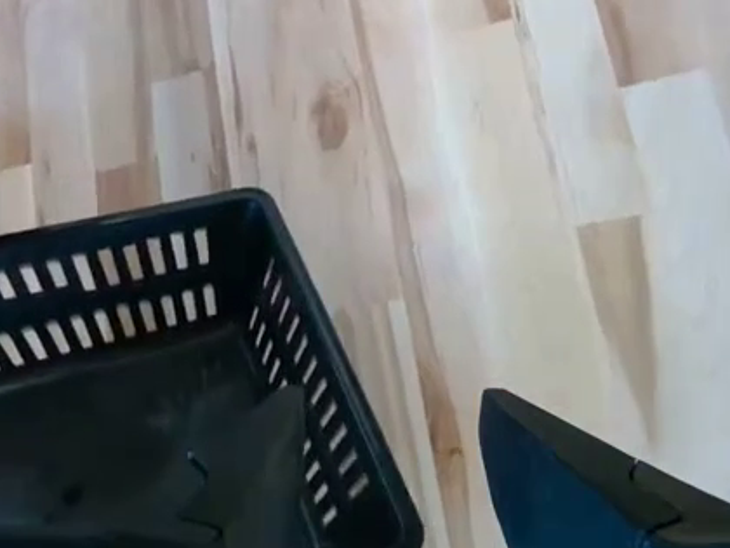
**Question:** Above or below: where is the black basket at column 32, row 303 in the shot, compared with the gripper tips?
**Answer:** Above

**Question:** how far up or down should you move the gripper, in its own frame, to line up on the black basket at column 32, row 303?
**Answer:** Down: 2.5 cm

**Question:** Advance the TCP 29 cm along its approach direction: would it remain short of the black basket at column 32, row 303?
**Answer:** No

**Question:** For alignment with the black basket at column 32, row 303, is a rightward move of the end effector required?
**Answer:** No

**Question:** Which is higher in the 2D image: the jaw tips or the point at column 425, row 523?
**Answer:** The jaw tips

